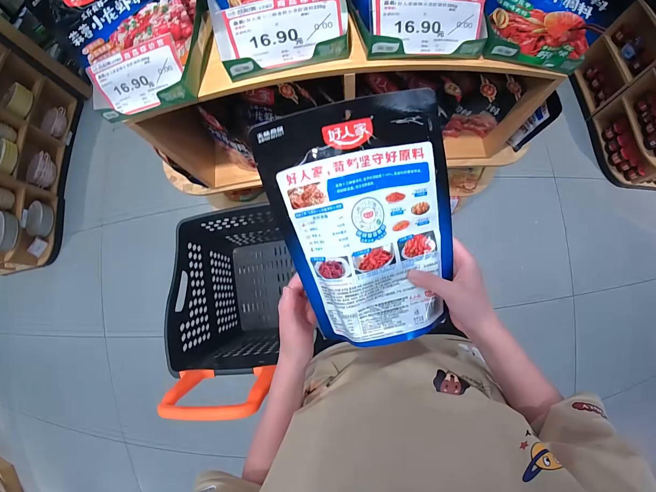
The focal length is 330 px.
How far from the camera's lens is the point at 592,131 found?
1.486 meters

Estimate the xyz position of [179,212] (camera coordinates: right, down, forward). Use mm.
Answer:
(-822, -193, 1710)

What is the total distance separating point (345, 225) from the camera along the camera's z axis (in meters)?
0.325

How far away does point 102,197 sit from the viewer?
1.695 metres

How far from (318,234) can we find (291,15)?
0.275m

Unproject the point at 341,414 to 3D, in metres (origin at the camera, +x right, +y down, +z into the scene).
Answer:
(0.012, 0.165, 0.297)

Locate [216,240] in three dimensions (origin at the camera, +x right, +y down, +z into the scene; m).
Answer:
(-0.437, -0.026, 1.256)

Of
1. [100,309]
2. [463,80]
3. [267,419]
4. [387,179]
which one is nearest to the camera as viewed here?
[387,179]

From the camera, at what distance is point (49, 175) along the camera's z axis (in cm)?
163.8

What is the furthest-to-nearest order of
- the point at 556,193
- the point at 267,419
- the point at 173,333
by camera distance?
the point at 556,193
the point at 173,333
the point at 267,419

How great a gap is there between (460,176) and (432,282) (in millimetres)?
778

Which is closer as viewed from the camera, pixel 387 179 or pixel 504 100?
pixel 387 179

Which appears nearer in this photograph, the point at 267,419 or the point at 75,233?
the point at 267,419

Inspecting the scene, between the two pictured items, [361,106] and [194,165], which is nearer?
[361,106]

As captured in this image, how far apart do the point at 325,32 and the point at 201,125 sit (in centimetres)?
40.1

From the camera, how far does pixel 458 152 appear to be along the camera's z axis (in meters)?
0.791

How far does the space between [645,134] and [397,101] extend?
1795mm

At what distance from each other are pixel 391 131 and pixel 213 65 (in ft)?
1.013

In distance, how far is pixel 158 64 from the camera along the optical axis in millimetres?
353

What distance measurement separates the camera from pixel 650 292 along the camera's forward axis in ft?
4.137

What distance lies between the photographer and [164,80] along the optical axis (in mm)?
383

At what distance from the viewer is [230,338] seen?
118.0 cm

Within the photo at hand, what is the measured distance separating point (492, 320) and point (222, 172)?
73.3cm
